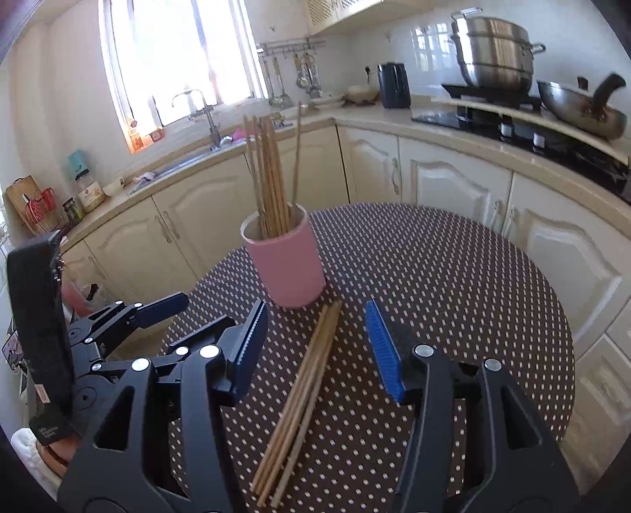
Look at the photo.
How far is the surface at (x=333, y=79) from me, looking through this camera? About 1.432 m
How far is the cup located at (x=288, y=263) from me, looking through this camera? About 0.264 m
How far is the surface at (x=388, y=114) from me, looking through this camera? About 0.882 m
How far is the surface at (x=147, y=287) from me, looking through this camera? About 0.967 m
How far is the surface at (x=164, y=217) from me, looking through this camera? About 0.879 m
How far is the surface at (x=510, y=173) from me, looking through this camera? About 0.412 m
